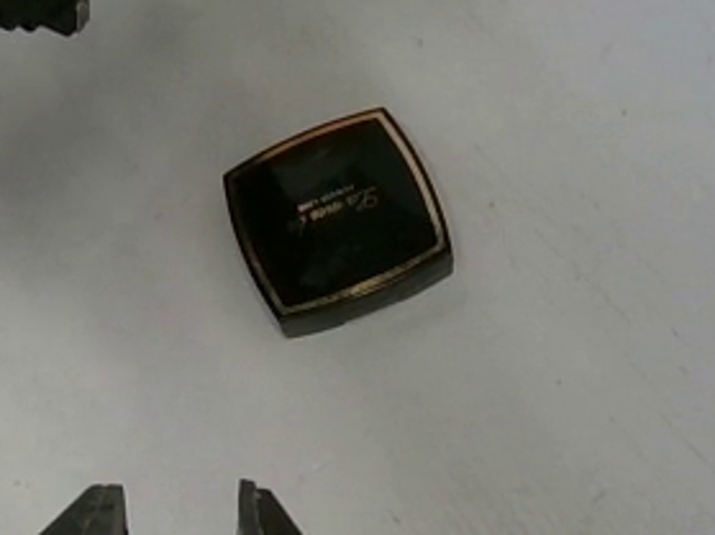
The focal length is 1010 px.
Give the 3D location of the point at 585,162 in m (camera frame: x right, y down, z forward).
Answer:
(0.076, -0.034, 0.363)

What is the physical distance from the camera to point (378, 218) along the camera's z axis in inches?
13.44

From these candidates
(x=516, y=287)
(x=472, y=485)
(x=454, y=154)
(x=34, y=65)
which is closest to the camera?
(x=472, y=485)

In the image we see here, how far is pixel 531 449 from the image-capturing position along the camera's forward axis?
32.2 centimetres

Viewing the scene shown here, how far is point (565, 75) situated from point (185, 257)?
0.488 ft

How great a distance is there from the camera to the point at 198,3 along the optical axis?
41.4cm

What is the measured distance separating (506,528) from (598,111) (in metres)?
0.150

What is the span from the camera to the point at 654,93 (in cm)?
37.0

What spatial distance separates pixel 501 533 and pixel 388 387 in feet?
0.196

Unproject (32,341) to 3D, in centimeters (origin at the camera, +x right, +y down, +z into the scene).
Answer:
(-12.0, 2.7, 35.9)

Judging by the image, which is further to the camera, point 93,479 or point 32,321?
point 32,321

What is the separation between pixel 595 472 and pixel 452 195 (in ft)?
0.353

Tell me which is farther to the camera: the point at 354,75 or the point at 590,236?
the point at 354,75

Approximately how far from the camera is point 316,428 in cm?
33.2

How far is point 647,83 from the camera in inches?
14.67

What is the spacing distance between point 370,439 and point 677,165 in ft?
0.452

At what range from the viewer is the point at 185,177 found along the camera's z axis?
0.380 meters

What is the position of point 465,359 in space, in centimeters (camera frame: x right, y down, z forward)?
(3.5, 3.1, 33.7)

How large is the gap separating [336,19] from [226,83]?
1.91 inches

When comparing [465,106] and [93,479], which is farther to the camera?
[465,106]

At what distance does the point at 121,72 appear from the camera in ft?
1.328

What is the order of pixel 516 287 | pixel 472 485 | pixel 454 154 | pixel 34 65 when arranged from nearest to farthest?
pixel 472 485
pixel 516 287
pixel 454 154
pixel 34 65

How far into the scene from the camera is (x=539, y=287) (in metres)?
0.345
